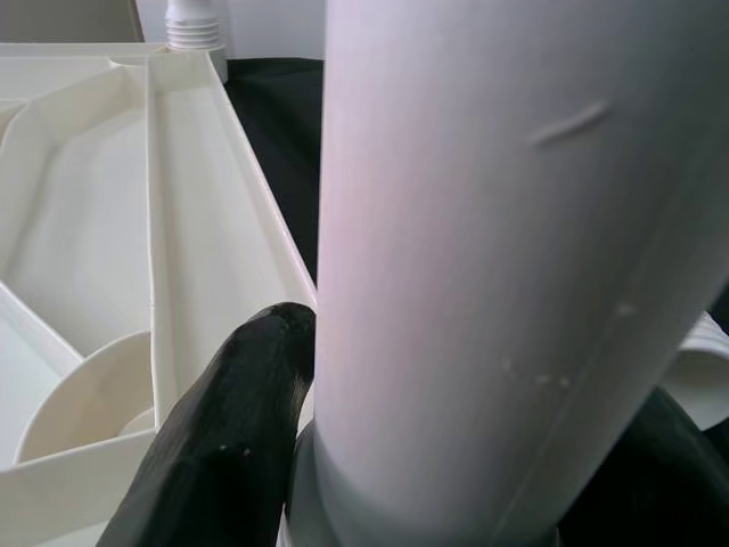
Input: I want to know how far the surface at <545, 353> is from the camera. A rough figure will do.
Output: 2 in
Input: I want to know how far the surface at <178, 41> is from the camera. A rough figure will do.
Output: 17 in
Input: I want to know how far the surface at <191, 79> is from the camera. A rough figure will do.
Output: 17 in
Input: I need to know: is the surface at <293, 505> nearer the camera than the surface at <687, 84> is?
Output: No
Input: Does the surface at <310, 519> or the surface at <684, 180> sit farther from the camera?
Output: The surface at <310, 519>
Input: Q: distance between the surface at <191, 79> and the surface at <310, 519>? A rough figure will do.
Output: 18 in
